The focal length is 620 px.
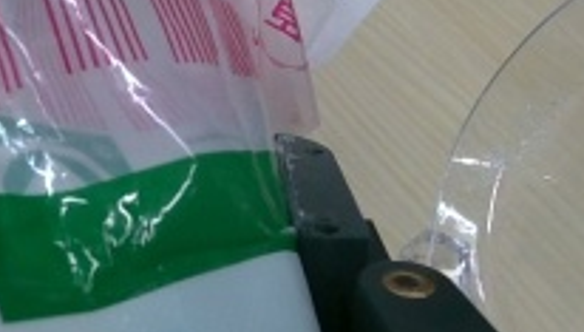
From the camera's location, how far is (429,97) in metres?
0.341

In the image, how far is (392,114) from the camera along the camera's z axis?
32.5cm

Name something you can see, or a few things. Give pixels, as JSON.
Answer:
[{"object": "green band", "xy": [114, 234]}]

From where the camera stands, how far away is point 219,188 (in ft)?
0.269

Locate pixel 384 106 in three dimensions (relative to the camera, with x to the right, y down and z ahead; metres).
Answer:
(0.047, -0.031, 0.327)

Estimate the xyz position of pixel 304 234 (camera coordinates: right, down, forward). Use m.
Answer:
(0.002, 0.009, 0.086)

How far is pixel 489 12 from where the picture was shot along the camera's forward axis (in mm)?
410

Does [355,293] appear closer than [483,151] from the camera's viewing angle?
Yes

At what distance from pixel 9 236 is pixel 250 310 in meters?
0.030

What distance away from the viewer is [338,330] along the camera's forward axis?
8.4 cm

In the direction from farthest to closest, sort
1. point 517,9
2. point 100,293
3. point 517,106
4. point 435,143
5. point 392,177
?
point 517,9 > point 435,143 > point 392,177 > point 517,106 > point 100,293

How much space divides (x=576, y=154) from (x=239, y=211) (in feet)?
1.001

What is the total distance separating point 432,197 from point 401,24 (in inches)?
4.99

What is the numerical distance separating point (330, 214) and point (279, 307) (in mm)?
19

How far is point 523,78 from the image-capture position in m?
0.139

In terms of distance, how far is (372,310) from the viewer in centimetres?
7.2

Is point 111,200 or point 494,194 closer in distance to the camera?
point 111,200

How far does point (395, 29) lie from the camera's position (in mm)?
372
